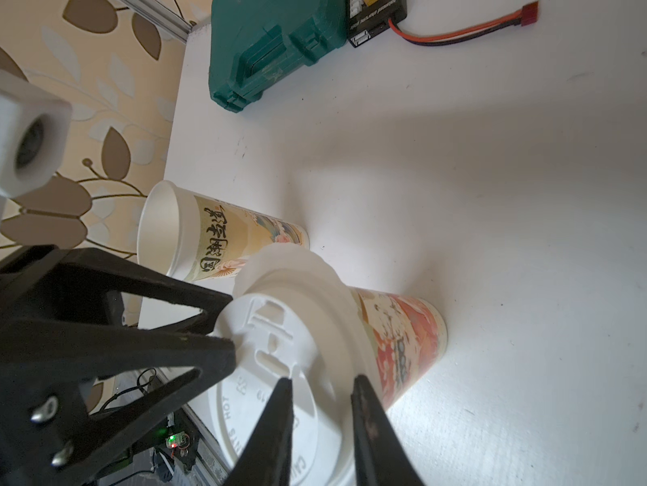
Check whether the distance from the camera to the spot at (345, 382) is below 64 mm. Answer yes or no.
no
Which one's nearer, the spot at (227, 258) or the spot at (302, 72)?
the spot at (227, 258)
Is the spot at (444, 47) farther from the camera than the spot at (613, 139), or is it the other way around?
the spot at (444, 47)
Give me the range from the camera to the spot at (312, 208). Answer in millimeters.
353 mm
